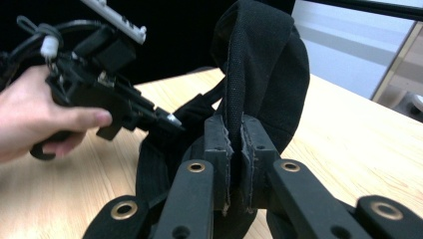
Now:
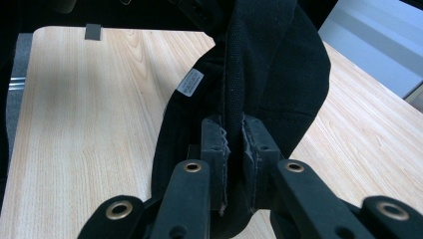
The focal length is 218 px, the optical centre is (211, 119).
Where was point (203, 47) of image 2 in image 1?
[163, 96]
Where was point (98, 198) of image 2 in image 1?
out of view
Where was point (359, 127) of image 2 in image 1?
[324, 137]
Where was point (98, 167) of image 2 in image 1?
out of view
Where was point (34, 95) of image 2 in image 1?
out of view
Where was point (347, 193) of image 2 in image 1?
hidden
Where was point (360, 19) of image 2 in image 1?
[317, 31]
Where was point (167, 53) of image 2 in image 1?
hidden
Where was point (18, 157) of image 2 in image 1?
out of view
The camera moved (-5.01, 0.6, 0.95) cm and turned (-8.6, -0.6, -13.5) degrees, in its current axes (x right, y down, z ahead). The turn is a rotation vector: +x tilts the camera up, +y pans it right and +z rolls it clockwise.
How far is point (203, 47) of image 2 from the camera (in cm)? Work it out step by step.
In image 1: (163, 96)
Lens distortion: small
Corrected for the turn = (163, 96) rotated by (8.6, 0.6, 13.5) degrees = (175, 52)
Disparity in x = 175 − 203 = -28 px
Pixels from centre = 175 − 211 = -36 px
Depth = (focal length × move right − pixels from centre × move ahead) / disparity = (218 × (-5.01) − (-36) × 0.95) / (-28) = (-1092.18 − (-34.2)) / (-28) = -1057.98 / (-28) = 37.8 cm
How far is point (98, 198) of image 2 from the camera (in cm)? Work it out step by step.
In image 1: out of view, so can't triangulate
Depth by eye ≈ 16.9 cm
